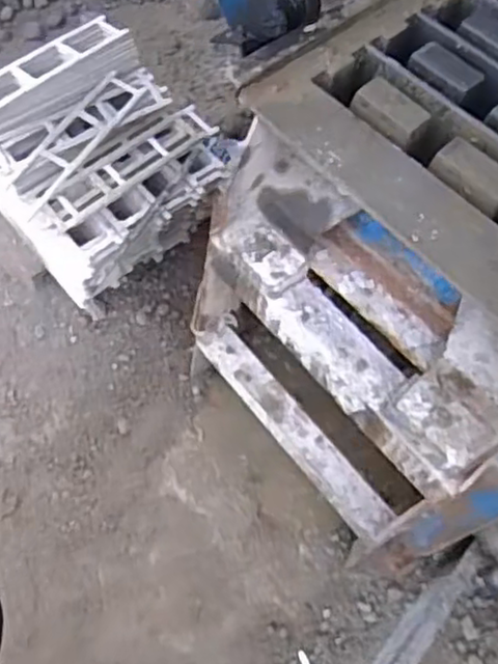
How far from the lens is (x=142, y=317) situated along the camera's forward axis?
149.3cm

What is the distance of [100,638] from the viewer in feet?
4.048

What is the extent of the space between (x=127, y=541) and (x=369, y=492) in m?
0.440

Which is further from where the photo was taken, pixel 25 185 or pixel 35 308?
pixel 35 308

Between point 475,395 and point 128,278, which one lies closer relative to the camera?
point 475,395

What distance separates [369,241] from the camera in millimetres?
864

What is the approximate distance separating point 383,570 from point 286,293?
0.629 m

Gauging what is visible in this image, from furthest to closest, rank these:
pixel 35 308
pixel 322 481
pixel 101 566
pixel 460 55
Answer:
pixel 35 308 → pixel 101 566 → pixel 322 481 → pixel 460 55

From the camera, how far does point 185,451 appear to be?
1.362 metres

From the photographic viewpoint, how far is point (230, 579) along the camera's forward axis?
1291 millimetres

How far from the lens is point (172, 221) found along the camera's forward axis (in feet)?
4.590

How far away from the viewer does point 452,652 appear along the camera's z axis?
1317mm

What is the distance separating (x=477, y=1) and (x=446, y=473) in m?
0.590

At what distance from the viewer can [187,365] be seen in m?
1.424

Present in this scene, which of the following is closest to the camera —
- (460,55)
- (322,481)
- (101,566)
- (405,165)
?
(405,165)

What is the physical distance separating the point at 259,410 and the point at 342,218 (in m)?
0.447

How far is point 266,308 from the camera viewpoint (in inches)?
36.86

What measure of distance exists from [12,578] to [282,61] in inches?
38.33

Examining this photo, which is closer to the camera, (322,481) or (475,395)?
(475,395)

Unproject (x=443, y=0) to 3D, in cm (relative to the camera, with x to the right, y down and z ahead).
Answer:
(25.5, -43.1, 86.6)

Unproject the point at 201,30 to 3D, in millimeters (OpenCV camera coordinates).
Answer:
(-133, -873, 1895)

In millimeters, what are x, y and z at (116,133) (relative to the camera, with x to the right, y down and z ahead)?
(-264, -397, 1330)

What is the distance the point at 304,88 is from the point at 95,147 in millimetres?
670
